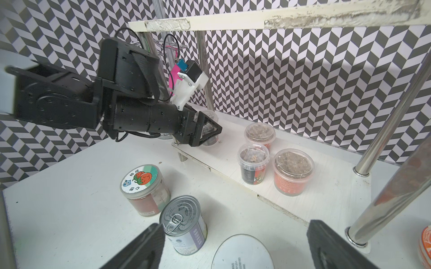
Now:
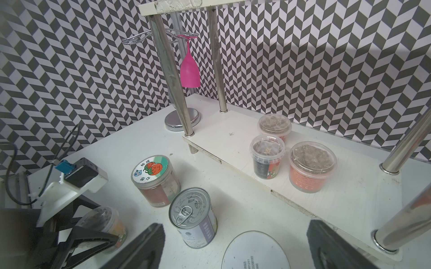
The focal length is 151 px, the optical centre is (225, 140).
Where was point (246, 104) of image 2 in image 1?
[235, 111]
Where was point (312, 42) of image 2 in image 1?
[292, 56]
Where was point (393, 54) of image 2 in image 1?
[361, 69]
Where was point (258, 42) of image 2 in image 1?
[244, 54]
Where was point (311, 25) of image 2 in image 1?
[291, 41]
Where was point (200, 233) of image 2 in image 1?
[191, 239]
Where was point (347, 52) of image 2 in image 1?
[324, 67]
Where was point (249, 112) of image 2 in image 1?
[237, 120]
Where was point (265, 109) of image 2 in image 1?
[252, 117]
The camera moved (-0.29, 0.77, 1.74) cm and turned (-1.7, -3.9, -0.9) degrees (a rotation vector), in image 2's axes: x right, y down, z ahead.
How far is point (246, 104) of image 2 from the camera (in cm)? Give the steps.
In image 1: (235, 111)
Lens distortion: small
Without the rotation = (235, 111) rotated by (1.7, 3.9, 0.9) degrees = (246, 106)
Parallax in y = 106 - 104 = 2 px, too small to triangulate
Depth by eye ≈ 66.8 cm
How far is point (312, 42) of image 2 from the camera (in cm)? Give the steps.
In image 1: (292, 56)
Lens distortion: small, but non-square pixels can throw off triangulation
Depth by eye ≈ 42.8 cm
